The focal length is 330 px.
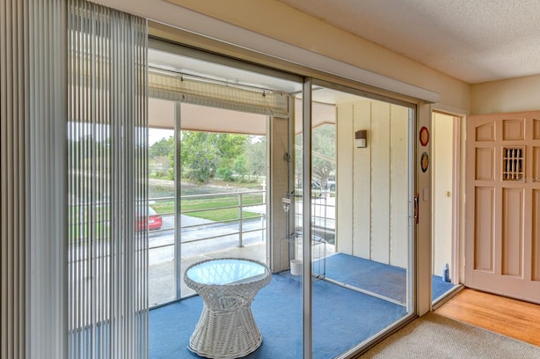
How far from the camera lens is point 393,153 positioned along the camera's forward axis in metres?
3.58

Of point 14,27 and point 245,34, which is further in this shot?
point 245,34

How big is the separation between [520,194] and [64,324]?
410cm

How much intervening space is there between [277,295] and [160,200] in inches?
52.3

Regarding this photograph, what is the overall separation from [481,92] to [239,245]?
3.28 metres

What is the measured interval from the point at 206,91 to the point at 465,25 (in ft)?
6.64

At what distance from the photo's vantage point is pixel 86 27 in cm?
120

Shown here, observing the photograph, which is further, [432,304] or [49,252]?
[432,304]

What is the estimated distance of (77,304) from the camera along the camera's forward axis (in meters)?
1.20

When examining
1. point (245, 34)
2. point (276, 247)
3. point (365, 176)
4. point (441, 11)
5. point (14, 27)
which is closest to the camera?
point (14, 27)

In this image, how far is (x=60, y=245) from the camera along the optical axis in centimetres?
117

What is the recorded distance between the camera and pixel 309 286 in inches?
87.8

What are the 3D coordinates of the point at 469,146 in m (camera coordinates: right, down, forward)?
(2.27, -0.38, 3.78)

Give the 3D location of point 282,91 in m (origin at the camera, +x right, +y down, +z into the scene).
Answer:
(0.10, -0.70, 2.61)

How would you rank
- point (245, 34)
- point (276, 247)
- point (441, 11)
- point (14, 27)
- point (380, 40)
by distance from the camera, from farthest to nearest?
point (276, 247), point (380, 40), point (441, 11), point (245, 34), point (14, 27)

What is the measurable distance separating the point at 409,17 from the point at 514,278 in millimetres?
3089

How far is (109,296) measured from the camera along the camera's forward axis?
4.15 ft

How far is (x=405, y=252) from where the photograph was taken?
3.27 m

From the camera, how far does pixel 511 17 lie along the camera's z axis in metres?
2.07

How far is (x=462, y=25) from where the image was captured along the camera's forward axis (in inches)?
86.2

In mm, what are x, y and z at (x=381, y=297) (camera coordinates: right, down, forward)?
(1075, 1144, 3199)

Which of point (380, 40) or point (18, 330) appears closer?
point (18, 330)

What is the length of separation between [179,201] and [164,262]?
0.58 metres
